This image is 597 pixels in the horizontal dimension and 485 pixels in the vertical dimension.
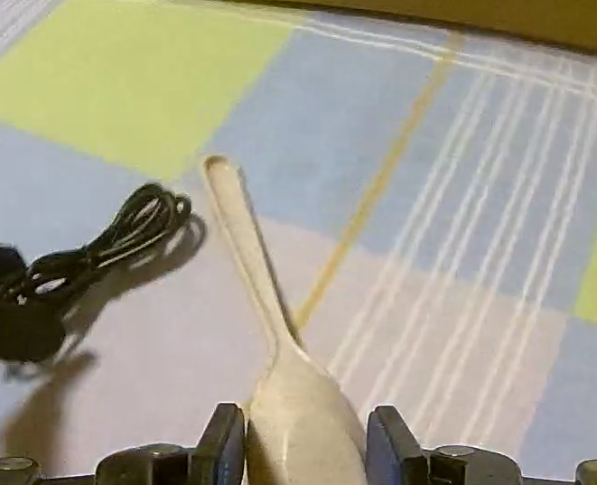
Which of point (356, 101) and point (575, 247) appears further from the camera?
point (356, 101)

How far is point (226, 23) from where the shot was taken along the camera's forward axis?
1.035ft

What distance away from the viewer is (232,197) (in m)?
0.251

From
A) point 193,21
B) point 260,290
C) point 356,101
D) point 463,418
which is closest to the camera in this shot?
point 463,418

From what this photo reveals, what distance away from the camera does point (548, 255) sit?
8.59 inches

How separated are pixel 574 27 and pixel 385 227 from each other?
0.121 meters

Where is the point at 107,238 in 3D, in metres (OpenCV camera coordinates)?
(-0.067, -0.001, 0.231)

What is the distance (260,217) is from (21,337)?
96mm

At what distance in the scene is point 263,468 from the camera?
125 mm

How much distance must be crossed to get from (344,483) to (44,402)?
13.0 cm

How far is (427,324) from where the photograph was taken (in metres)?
0.210

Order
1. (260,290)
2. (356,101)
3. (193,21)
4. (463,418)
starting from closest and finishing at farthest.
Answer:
1. (463,418)
2. (260,290)
3. (356,101)
4. (193,21)

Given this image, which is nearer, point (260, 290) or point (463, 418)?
point (463, 418)

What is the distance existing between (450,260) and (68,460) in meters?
0.141

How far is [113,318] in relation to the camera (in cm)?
23.0

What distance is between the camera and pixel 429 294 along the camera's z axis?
0.217 metres

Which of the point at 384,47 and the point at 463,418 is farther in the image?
the point at 384,47

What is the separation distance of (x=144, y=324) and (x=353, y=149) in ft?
0.336

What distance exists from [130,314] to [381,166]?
4.18 inches

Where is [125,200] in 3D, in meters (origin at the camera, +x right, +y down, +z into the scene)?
(-0.062, -0.015, 0.238)

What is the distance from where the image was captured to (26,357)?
0.650 ft

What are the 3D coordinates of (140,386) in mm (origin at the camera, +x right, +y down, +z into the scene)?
(-51, 46, 213)

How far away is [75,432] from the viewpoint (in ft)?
0.676
